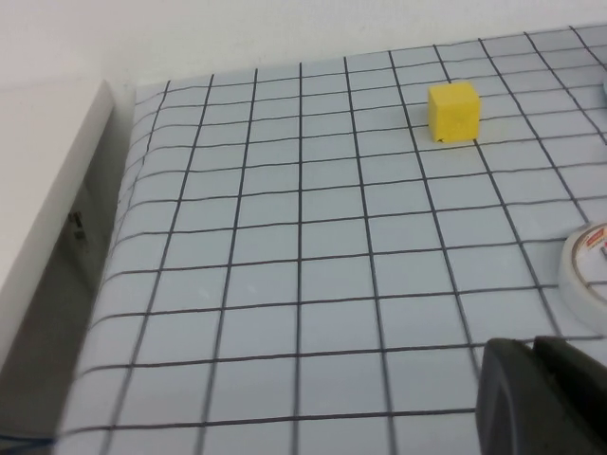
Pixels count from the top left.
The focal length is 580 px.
Is the point at (158,113) more distant from the camera than 300 mm? Yes
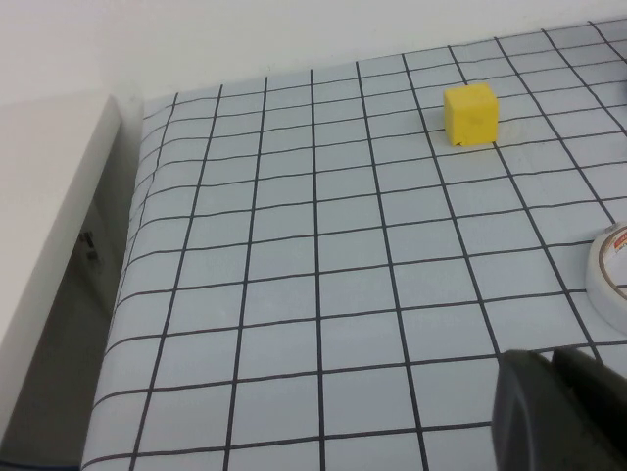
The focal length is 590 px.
Is the point at (535,269) more distant from the camera than 810 mm? No
